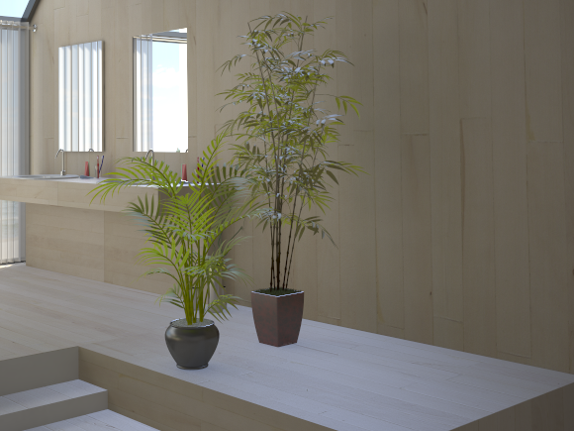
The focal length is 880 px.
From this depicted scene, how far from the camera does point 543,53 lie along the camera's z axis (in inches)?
163

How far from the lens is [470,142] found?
4.45 meters

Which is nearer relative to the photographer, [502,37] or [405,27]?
[502,37]

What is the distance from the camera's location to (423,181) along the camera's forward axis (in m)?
4.67

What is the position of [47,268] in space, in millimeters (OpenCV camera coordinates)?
(-1968, 434, 7200)

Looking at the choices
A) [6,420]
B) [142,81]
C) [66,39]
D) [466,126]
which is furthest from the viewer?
[66,39]

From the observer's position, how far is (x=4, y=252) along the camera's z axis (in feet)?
24.3

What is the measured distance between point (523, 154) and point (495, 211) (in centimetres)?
32

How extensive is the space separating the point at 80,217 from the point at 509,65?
12.4 feet

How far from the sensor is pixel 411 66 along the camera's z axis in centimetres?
466

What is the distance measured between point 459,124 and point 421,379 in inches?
50.6

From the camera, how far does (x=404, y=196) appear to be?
4767 millimetres

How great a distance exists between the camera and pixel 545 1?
4.10 metres

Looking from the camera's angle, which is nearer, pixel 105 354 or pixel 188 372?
pixel 188 372

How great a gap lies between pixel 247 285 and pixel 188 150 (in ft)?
3.43

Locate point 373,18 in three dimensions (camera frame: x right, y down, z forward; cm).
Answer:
(48, -109, 481)

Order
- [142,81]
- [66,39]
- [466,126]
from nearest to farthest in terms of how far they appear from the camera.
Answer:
[466,126] → [142,81] → [66,39]

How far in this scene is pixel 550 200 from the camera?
4185 mm

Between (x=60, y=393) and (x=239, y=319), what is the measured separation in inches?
50.2

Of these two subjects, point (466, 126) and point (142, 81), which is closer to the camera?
point (466, 126)

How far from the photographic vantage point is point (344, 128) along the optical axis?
502cm

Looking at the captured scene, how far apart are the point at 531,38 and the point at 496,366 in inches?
61.0

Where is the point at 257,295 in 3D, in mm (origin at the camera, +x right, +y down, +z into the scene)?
(-157, 415, 4686)
